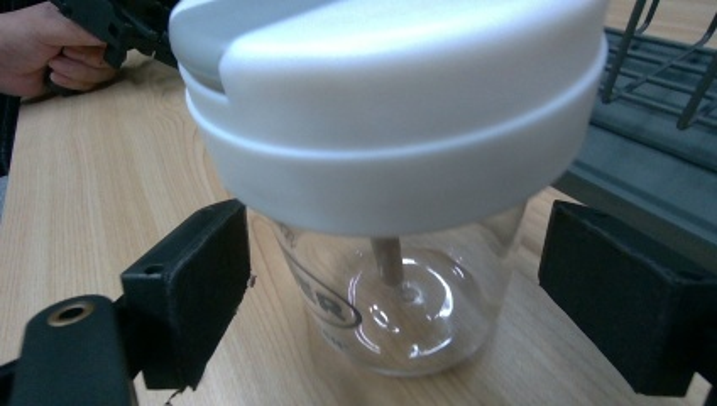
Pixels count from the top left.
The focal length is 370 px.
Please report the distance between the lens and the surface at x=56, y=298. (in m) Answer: 0.171 metres
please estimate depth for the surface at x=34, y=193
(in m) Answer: 0.238 metres
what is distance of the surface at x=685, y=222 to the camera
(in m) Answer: 0.141 metres
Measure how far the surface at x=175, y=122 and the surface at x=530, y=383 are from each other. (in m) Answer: 0.284 metres
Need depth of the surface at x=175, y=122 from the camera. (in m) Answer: 0.283 metres
